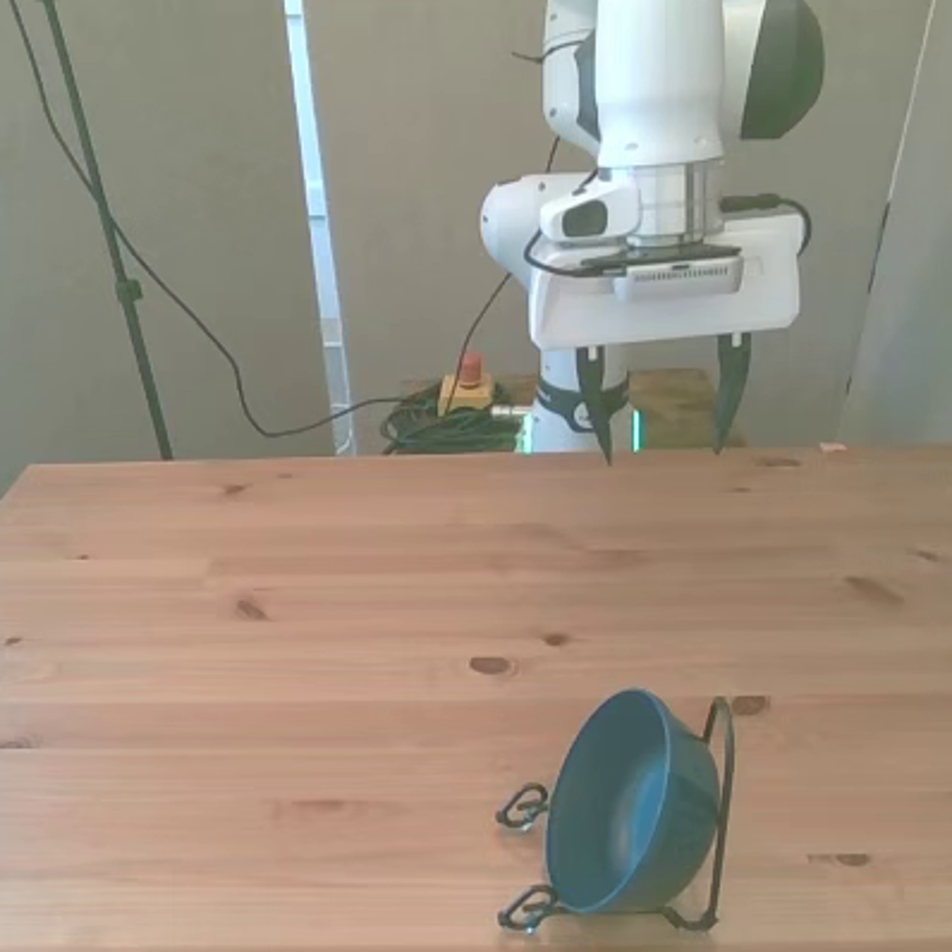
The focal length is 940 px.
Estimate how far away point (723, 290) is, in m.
0.683
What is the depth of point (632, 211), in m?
0.640
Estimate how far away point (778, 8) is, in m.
0.668
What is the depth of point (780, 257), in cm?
67.1
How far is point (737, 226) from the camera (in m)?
0.675
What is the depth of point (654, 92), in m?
0.606
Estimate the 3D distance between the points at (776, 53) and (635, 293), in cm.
19.1
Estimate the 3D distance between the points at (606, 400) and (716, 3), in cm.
27.4
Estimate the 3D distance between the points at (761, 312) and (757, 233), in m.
0.057
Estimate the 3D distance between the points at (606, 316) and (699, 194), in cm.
10.6
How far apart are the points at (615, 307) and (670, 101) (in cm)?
14.3
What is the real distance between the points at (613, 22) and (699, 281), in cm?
18.3
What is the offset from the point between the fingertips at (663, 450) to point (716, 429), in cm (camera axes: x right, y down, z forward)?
3.8, -1.6, -1.6
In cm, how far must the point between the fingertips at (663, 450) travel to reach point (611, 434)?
5.0
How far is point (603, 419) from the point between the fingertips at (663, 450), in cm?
6.1
